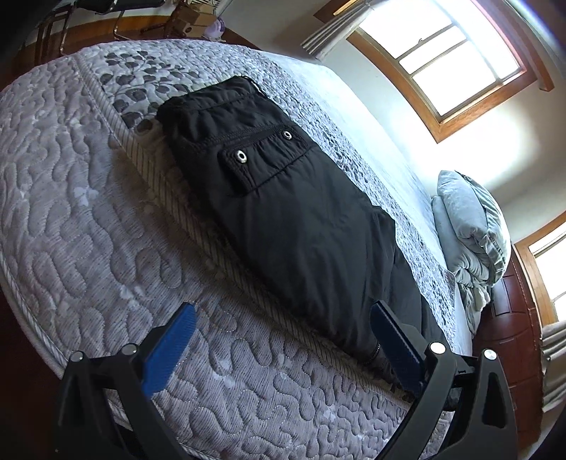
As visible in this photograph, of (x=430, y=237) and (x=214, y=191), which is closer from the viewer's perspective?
(x=214, y=191)

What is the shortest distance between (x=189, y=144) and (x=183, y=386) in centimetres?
18.5

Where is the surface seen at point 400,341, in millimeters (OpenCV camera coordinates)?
(51, 43, 77)

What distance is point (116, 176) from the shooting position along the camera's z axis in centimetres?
14.8

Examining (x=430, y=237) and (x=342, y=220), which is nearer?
(x=342, y=220)

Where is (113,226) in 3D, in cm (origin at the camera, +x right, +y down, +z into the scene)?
(-13.4, -1.2, 13.5)

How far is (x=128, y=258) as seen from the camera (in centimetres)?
13.8

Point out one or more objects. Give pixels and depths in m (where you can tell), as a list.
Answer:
- quilted bedspread [81, 212]
- bundled grey comforter [471, 230]
- window [456, 60]
- black pants [283, 212]: 0.183 m

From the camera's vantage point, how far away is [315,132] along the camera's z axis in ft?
1.302

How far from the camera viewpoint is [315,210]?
0.210 m

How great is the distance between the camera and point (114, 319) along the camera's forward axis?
113 millimetres

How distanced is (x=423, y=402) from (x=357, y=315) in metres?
0.189

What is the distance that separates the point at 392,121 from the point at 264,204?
6.588ft

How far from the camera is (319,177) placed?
0.770ft

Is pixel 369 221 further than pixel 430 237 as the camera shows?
No

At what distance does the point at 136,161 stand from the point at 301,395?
0.929 feet

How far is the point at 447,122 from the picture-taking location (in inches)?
52.82

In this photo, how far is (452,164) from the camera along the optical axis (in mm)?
1535
